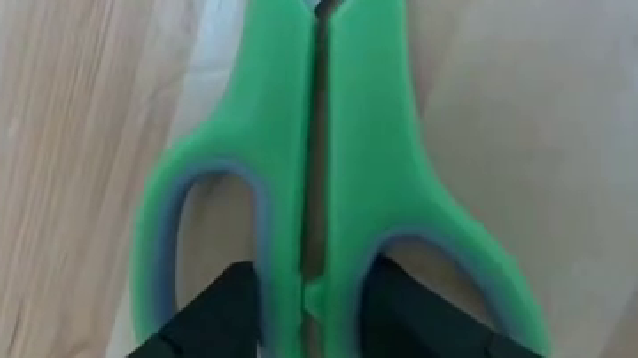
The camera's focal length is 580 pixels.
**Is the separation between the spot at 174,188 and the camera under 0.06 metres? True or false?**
False

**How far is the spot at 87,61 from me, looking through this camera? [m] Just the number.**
0.108

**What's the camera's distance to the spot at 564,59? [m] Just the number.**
0.097

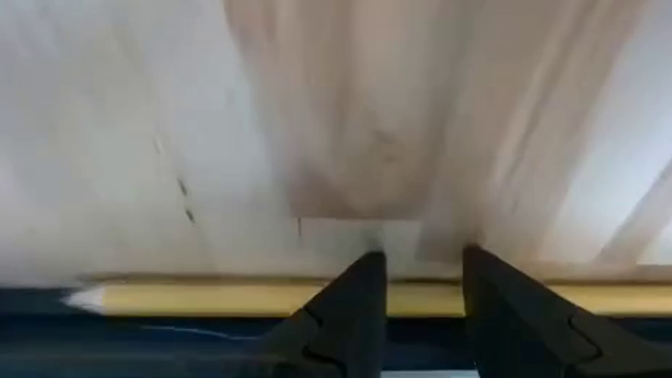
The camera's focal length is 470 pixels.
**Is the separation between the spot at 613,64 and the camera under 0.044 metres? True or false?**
False

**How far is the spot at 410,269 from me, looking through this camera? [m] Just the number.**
0.113

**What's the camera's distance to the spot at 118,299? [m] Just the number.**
0.121

